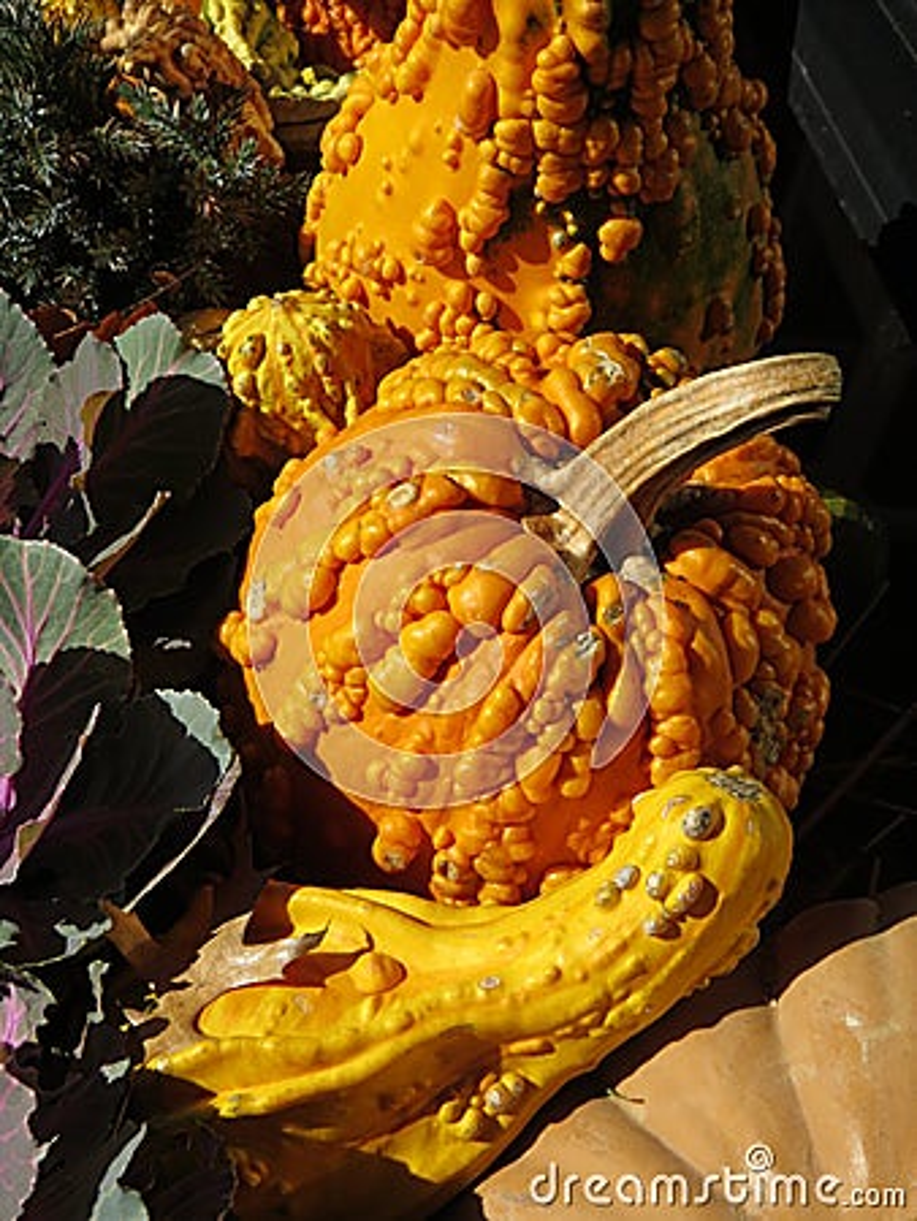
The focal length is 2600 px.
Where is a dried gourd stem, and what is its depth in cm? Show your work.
Pixel: (676, 446)
Edges: (533, 530), (831, 356)
Size in the image = sqrt((831 - 533)**2 + (530 - 356)**2) = 345 px
Physical size ~ 10.8 cm
Distance from the camera = focal length * physical size / size in the image = 2600 * 10.8 / 345 = 81.4 cm
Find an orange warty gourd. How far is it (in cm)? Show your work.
Pixel: (459, 606)
Edges: (231, 731), (828, 541)
Size in the image = sqrt((828 - 231)**2 + (731 - 541)**2) = 627 px
Physical size ~ 20.0 cm
Distance from the camera = focal length * physical size / size in the image = 2600 * 20.0 / 627 = 82.9 cm
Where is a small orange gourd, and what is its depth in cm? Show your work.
Pixel: (302, 370)
Edges: (231, 435), (364, 310)
Size in the image = sqrt((364 - 231)**2 + (435 - 310)**2) = 183 px
Physical size ~ 6.3 cm
Distance from the camera = focal length * physical size / size in the image = 2600 * 6.3 / 183 = 89.5 cm
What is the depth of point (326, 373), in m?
0.894
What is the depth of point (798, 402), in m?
0.805
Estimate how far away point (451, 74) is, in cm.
87.7
